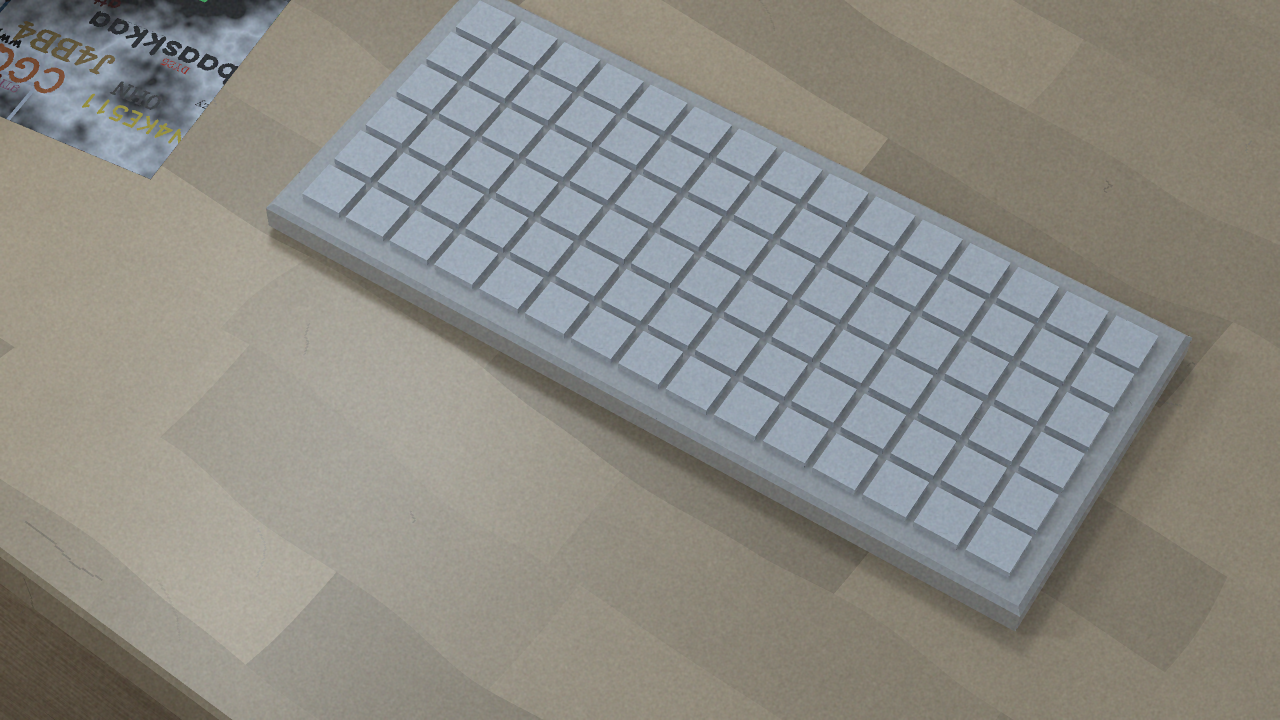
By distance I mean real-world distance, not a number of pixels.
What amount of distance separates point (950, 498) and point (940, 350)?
5.9 centimetres

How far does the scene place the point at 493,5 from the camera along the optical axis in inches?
35.72

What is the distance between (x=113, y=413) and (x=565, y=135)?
190mm

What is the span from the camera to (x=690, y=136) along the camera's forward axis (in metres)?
0.869

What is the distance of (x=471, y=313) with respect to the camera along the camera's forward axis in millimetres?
827

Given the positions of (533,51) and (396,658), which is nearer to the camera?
(396,658)

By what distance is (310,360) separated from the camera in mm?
831

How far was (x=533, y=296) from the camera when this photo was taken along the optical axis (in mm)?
831

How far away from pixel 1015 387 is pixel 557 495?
15.9cm

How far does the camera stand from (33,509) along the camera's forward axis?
2.607ft

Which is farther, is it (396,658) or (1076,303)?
(1076,303)

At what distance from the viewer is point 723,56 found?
0.914 metres

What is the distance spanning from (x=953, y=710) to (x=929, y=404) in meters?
0.106

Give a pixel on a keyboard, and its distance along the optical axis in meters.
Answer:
[740,298], 0.829 meters

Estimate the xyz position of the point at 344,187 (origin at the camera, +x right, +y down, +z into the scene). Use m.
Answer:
(-0.105, -0.061, 0.853)

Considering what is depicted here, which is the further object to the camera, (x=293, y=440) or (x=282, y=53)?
(x=282, y=53)

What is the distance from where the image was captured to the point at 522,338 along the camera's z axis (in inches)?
32.32

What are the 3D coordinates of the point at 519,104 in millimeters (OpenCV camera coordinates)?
(-44, -93, 876)
